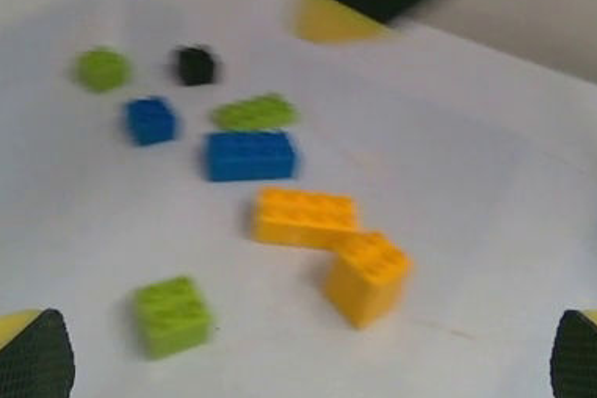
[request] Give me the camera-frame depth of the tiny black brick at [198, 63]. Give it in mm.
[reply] 513 mm
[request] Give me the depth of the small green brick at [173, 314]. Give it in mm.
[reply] 303 mm
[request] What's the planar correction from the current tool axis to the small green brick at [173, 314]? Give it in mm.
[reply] 66 mm to the left, then 149 mm down
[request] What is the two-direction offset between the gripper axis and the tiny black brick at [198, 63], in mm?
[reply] 91 mm to the left, then 113 mm down
